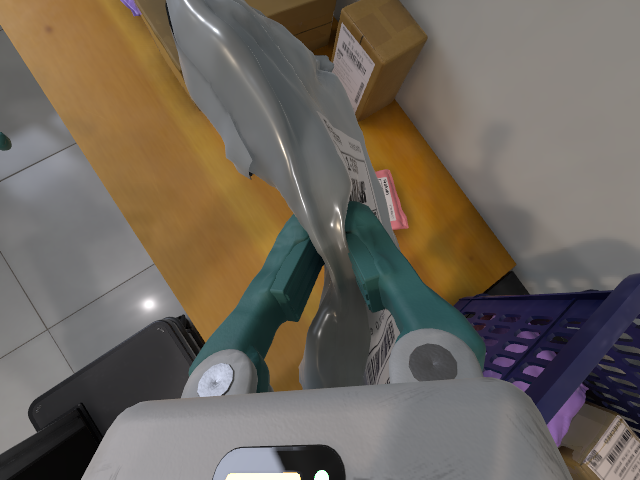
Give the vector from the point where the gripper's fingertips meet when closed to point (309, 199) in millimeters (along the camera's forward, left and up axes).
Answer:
(-34, 8, 7)

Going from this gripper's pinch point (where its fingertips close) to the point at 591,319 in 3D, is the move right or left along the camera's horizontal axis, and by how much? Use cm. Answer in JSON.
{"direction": "right", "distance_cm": 23.1}

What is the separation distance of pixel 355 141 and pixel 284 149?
0.085 meters

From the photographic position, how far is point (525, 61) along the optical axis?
34.3 centimetres

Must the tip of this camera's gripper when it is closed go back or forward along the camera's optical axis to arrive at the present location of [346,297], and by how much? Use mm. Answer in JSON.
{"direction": "back", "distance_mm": 19}

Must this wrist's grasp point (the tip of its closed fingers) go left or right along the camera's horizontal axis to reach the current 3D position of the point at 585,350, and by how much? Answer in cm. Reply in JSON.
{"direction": "right", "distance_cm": 20.9}

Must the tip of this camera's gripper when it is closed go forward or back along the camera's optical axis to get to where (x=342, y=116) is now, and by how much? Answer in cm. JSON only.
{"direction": "forward", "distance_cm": 2.9}

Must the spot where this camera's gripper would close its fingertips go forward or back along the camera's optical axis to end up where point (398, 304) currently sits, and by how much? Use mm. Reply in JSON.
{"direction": "back", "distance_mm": 46}

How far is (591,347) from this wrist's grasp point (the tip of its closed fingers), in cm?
26.0

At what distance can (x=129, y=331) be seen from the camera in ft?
3.677

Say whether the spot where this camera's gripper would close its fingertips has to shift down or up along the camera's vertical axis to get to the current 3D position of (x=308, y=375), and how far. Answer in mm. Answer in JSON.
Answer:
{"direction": "down", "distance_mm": 54}

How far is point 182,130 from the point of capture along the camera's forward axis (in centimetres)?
50.2

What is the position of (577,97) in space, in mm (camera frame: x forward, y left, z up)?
(320, -281, 156)

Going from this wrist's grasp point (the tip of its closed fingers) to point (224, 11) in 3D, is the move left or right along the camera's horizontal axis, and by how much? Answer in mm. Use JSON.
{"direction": "left", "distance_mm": 32}

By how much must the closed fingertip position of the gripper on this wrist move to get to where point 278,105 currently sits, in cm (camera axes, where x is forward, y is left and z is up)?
(-4.2, 1.6, 3.2)

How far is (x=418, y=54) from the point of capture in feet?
1.444

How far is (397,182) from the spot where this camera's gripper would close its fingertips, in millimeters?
446

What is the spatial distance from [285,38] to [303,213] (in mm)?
78

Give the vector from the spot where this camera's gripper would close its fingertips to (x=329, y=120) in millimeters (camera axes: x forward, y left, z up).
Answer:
(1, 1, 45)

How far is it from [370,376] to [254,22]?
0.131 m
